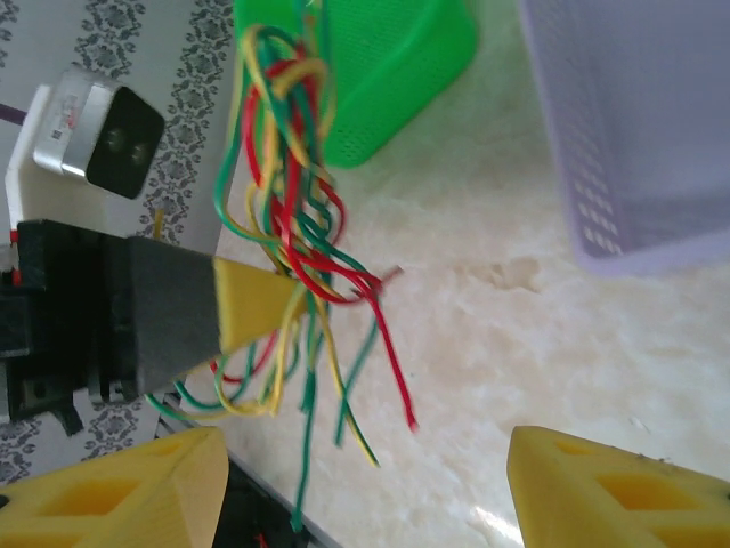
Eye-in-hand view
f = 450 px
Work out how far the point at (x=631, y=152) is from the camera's viewpoint.
=> 11.8 in.
What is the depth value of the point at (x=672, y=98)?
=> 11.4 in.
Tell me the distance from the camera to the point at (x=562, y=252).
=> 12.7 in.
Which of the point at (x=507, y=419) and the point at (x=211, y=239) is the camera farther from?
=> The point at (x=211, y=239).
Roughly how far is the point at (x=562, y=252) from the point at (x=507, y=419) in the actual scene?
=> 5.1 in.
